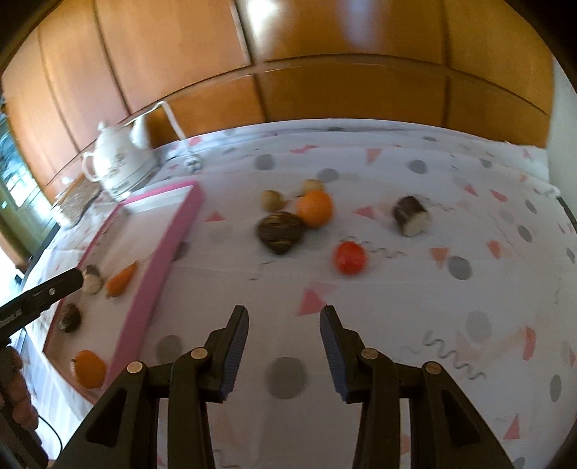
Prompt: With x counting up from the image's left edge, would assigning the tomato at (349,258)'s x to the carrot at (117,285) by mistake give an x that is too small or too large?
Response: Too large.

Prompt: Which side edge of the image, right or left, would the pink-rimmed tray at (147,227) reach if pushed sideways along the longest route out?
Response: Right.

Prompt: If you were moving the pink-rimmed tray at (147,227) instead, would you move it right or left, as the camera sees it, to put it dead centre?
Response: Right.

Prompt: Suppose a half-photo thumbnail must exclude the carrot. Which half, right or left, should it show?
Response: Right.

